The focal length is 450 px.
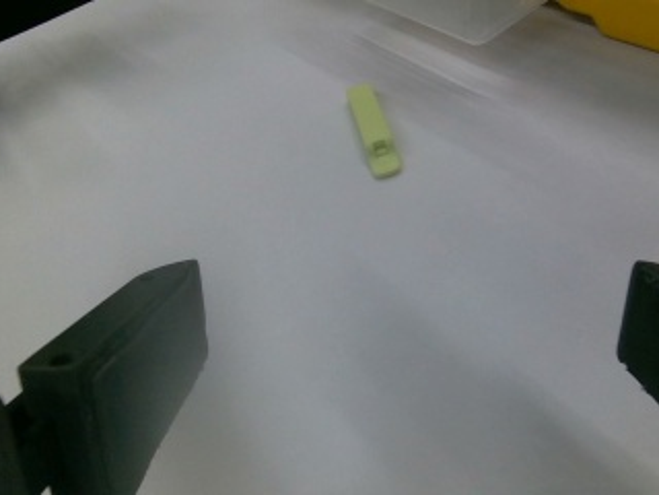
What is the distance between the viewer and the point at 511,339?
140 millimetres

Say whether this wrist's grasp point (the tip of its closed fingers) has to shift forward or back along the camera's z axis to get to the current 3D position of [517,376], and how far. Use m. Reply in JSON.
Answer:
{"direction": "forward", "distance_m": 0.022}

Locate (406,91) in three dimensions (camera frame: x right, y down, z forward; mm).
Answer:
(41, -82, 234)

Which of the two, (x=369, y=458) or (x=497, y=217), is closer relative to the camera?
(x=369, y=458)

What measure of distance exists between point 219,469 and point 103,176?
0.183 metres

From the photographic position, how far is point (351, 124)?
22.9 centimetres

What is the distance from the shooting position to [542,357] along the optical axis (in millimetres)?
134

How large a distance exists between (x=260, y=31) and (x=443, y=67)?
0.484ft

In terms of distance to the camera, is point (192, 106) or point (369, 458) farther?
point (192, 106)

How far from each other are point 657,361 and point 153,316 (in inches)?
3.42

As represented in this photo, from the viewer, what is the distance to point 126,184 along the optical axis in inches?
9.77

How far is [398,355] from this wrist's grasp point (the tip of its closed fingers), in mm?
48

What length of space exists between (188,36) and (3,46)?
205mm

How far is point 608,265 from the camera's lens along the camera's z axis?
0.146 metres

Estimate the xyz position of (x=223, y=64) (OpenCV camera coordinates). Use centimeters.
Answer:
(-6.9, -12.1, 30.4)

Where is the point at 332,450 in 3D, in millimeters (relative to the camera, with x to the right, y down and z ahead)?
(1, 62, 136)

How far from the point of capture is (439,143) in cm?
20.4

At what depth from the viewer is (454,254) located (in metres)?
0.166

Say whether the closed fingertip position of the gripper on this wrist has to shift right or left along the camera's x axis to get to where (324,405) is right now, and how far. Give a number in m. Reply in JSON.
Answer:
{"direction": "left", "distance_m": 0.020}

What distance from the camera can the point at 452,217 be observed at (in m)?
0.176

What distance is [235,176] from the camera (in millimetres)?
228

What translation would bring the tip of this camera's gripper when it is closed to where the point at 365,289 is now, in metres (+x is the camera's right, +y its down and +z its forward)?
(-0.005, 0.009, 0.056)

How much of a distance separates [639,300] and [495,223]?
94 mm

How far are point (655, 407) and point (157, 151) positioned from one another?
255 millimetres

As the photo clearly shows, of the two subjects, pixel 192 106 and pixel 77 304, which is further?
pixel 192 106

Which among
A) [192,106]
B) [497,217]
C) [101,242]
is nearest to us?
[497,217]

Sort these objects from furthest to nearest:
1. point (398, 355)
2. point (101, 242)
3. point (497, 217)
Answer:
point (101, 242), point (497, 217), point (398, 355)
